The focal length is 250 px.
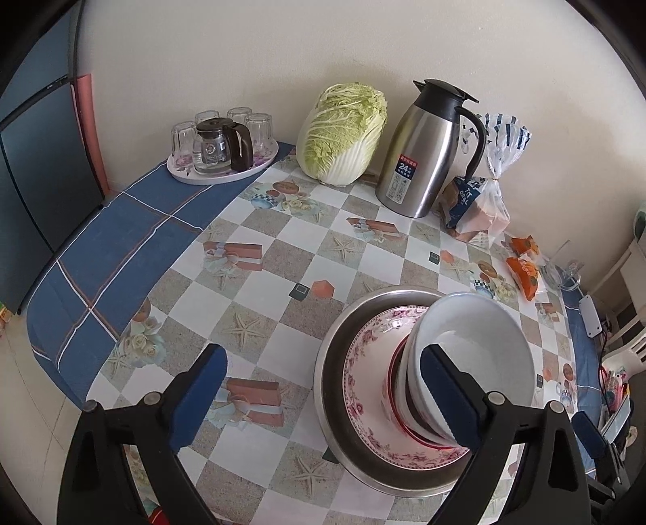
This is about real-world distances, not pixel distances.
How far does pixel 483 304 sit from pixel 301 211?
1.100 feet

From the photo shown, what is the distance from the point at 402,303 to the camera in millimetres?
271

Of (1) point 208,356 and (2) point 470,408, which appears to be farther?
(1) point 208,356

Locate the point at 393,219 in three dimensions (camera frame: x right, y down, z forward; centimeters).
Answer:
(13.6, -11.1, 45.1)

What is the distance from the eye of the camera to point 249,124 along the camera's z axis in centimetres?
46.4

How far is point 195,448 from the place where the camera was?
0.614 ft

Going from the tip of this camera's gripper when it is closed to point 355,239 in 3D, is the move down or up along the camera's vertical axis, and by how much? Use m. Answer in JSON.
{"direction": "up", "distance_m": 0.097}

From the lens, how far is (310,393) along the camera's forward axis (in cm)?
24.9

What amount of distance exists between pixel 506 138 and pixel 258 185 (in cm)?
48.0

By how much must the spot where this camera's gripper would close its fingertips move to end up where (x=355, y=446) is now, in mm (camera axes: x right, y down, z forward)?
(28, 107, 42)

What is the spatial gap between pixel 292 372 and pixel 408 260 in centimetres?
25.6

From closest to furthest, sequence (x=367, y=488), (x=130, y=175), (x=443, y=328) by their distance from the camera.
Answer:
(x=443, y=328), (x=367, y=488), (x=130, y=175)

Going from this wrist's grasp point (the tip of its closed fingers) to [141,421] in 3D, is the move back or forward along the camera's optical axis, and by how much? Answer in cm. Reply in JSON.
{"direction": "back", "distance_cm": 7.9}

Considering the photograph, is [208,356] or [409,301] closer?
[208,356]

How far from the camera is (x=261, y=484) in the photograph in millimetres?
178

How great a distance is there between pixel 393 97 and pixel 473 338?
50.3cm

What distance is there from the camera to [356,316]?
0.824 feet

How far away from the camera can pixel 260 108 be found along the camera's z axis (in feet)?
1.710

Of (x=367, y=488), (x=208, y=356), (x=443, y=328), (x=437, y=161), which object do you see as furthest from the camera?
(x=437, y=161)

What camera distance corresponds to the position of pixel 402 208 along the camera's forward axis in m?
0.460

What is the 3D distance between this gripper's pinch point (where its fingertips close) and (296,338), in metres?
0.163

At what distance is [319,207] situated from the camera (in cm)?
43.6

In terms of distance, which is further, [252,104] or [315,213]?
[252,104]

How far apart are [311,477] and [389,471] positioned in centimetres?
8.5

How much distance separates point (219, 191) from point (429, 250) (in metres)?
0.409

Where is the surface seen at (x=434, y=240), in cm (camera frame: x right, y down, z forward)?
(21.4, -7.1, 43.4)

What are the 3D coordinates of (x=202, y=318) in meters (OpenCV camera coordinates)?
(-0.148, 0.050, 0.279)
